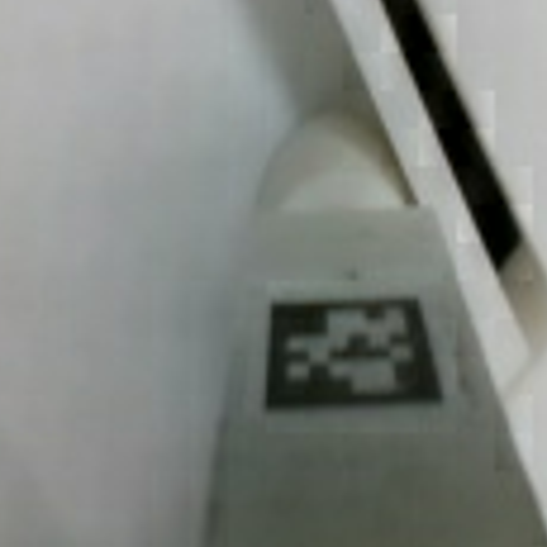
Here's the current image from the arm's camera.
From the camera, how far is the spot at pixel (x=126, y=487) in centimetres? A rough figure will do. Digits only.

17

depth of the spot at pixel (x=506, y=392)
Measure in centimetres. A rough figure will do. Digits only.

14

The spot at pixel (x=111, y=111) from the spot at pixel (x=64, y=102), distance in centimetres? A rough figure will do. Digits only.

1

